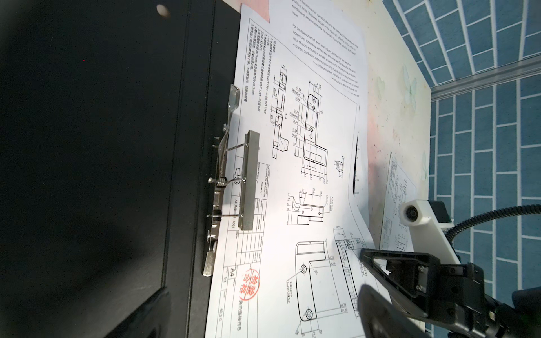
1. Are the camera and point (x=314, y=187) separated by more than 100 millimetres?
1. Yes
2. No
1.
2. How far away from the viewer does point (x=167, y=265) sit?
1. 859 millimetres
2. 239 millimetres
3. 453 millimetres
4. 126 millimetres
4.
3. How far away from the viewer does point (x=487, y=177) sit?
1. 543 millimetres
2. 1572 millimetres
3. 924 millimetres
1.
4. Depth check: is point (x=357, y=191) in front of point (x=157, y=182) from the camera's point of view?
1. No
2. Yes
1.
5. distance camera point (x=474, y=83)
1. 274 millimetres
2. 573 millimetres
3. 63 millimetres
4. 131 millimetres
2.
